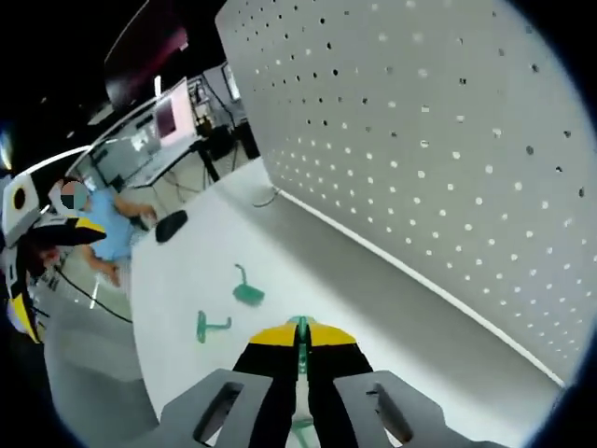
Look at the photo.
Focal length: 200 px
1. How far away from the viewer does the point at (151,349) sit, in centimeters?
The point at (151,349) sits about 19.4 cm away.
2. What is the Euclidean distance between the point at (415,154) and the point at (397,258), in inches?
Around 5.2 in, point to point.
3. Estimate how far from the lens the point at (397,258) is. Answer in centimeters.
The camera is 21.4 cm from the point at (397,258).
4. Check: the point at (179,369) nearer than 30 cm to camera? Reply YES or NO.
YES.
